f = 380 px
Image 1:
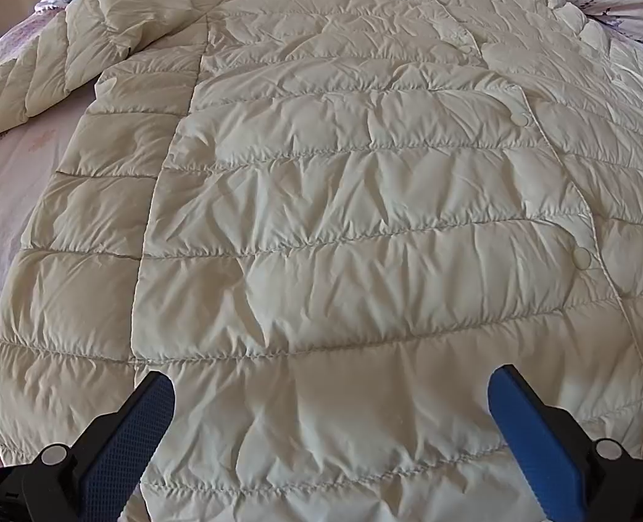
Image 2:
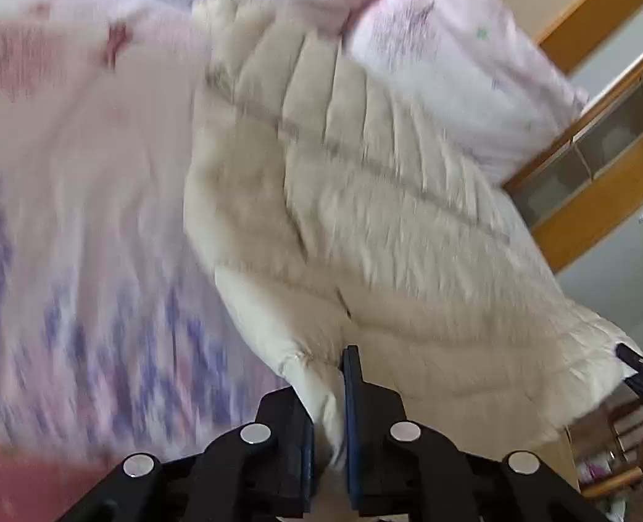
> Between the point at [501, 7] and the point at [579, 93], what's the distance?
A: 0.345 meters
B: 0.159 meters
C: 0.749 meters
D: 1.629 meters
A
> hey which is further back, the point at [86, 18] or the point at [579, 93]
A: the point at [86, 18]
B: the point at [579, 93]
B
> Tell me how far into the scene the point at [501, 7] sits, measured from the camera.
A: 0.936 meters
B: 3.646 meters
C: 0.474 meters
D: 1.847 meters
C
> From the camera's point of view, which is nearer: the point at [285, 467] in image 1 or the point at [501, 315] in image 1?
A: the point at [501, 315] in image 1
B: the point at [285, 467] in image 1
B
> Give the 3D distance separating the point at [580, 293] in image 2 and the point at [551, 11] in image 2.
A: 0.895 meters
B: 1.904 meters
B
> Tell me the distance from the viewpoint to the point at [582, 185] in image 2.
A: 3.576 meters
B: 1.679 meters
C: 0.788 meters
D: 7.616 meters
B
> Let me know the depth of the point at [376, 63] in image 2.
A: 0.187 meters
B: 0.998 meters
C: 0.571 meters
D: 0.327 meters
C
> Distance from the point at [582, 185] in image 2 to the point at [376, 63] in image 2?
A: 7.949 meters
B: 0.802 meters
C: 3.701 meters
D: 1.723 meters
D
